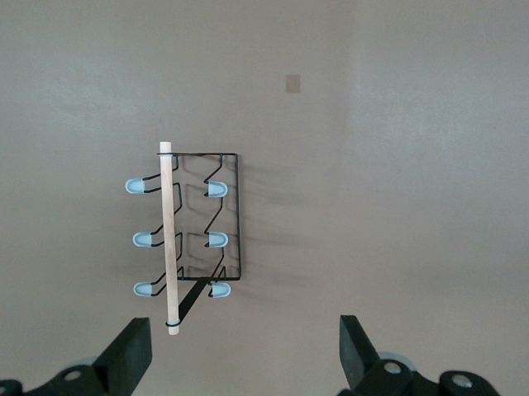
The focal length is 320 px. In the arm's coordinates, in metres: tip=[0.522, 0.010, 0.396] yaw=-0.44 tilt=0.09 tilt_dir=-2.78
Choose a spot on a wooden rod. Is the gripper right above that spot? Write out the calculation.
Wooden rod: pixel (169, 238)
Where the gripper would land: (276, 201)
Gap right in the picture ≈ -0.125 m
Gap up in the picture ≈ -0.018 m
Picture right, in the arm's axes = (cos(yaw), sin(yaw)) = (cos(-0.44), sin(-0.44)) = (0.905, -0.426)
Picture up, in the arm's axes = (-sin(yaw), cos(yaw)) = (0.426, 0.905)
Move = gap right × picture right + gap up × picture up = -0.125 × (0.905, -0.426) + (-0.018) × (0.426, 0.905) = (-0.121, 0.037) m
New position = tip + move = (0.522, 0.010) + (-0.121, 0.037) = (0.401, 0.047) m
Distance to move = √((-0.121)² + 0.037²) = 0.127 m
Lined up (within 0.02 m)? 0.127 ≥ 0.02, so no
